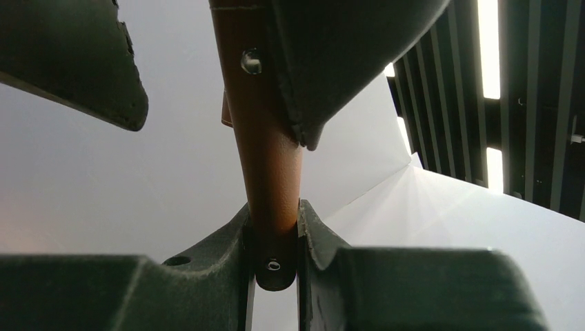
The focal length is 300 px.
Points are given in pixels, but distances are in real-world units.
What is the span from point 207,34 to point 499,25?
2745 millimetres

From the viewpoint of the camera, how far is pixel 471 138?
2.972 meters

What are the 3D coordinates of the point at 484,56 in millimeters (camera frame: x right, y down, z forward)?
(1676, -984, 2590)

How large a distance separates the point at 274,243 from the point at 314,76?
2.65 inches

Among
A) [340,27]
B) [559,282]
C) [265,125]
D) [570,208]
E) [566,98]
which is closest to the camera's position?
[340,27]

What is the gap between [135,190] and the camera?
644 millimetres

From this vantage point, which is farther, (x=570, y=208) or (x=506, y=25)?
(x=570, y=208)

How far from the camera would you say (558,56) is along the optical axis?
2.265 m

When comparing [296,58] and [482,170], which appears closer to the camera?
[296,58]

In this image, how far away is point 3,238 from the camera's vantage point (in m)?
0.562

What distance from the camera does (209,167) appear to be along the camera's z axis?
2.293 feet

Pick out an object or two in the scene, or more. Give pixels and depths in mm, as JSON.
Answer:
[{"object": "leather", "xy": [265, 158], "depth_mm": 91}]

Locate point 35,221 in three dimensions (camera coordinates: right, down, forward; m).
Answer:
(-0.503, 0.104, 0.577)

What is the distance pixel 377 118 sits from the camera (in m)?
0.856

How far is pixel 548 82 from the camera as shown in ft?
7.794

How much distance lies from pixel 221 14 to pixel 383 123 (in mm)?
858

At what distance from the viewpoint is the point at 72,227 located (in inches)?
24.03

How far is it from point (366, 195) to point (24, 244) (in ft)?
2.698
